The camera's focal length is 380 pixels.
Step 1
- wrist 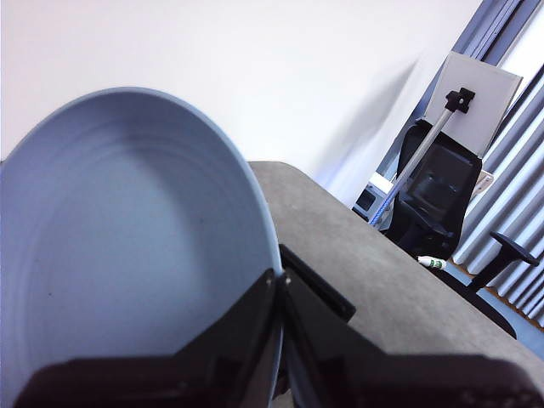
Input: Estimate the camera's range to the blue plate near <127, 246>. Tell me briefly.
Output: 18.1 cm, roughly.
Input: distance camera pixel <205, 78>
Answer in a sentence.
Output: It's roughly 64.8 cm from the lens.
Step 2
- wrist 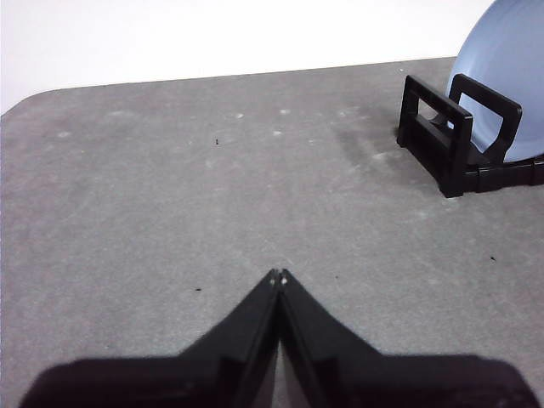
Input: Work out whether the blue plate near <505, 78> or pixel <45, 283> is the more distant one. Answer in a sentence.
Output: The farther one is the blue plate near <505, 78>.
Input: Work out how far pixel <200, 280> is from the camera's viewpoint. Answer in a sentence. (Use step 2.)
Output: The camera is 28.3 cm from pixel <200, 280>.
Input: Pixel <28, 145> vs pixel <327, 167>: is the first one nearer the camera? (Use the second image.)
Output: No.
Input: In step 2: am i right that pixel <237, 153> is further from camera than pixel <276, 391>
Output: Yes.
